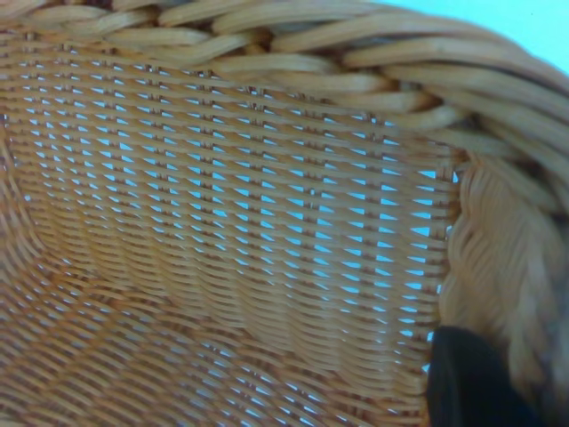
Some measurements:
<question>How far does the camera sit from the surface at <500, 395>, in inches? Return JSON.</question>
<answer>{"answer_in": 3.7}</answer>
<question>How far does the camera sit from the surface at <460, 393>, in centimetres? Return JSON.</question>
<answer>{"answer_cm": 9.6}</answer>
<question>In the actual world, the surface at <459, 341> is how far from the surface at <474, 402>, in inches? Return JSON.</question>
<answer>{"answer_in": 0.9}</answer>
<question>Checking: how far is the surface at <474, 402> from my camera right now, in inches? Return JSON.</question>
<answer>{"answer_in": 3.6}</answer>
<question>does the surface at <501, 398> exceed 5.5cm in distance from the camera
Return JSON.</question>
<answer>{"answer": true}</answer>
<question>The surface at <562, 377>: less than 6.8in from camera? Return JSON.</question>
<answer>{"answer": true}</answer>
